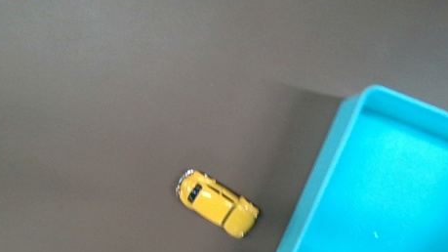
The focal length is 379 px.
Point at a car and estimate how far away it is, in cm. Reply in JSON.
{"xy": [217, 205], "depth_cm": 45.9}
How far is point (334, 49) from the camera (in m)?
0.453
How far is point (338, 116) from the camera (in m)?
0.451
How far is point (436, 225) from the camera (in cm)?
48.5
